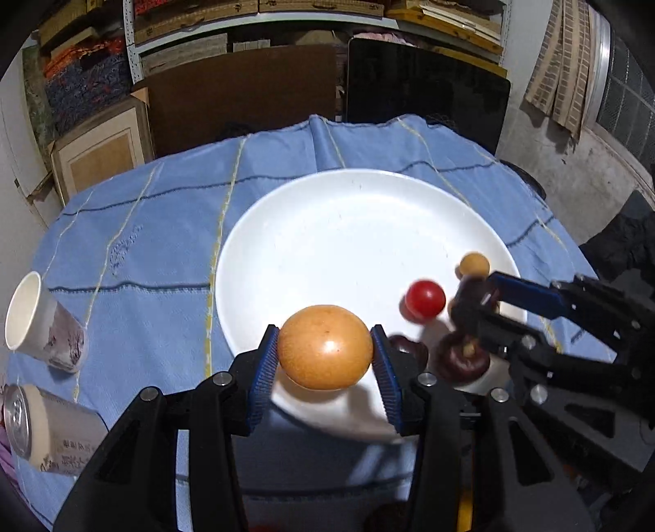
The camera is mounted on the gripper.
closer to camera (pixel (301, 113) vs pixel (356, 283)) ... pixel (356, 283)
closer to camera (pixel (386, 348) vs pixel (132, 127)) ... pixel (386, 348)
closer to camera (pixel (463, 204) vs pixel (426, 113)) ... pixel (463, 204)
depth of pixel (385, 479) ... 0.119 m
